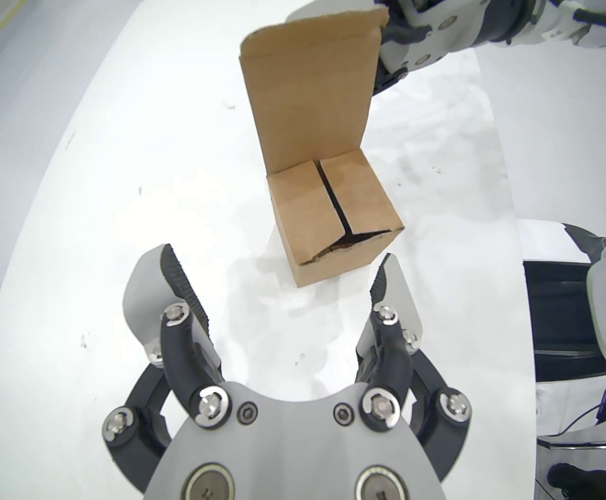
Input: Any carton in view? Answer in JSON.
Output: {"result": true}
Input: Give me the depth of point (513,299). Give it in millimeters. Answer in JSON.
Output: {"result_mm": 229}
